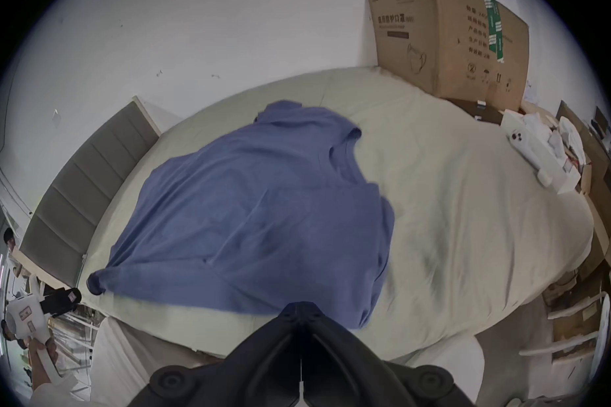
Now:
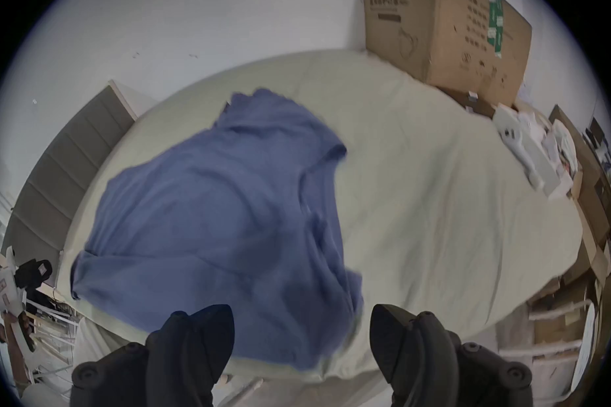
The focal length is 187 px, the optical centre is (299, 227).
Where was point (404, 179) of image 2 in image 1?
[422, 183]
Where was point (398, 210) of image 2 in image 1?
[418, 210]
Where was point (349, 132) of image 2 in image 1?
[370, 144]
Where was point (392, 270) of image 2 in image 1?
[415, 261]
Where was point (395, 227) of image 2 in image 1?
[416, 224]
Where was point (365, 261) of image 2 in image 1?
[391, 254]
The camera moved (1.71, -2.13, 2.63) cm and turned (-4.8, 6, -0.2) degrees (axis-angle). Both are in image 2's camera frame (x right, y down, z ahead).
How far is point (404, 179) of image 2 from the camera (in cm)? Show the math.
Match in image 1: (422, 183)
Lens distortion: too large to triangulate
Depth by eye ~ 22.3 cm
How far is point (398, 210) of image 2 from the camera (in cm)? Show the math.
Match in image 1: (418, 210)
Lens distortion: too large to triangulate
Depth by eye ~ 20.3 cm
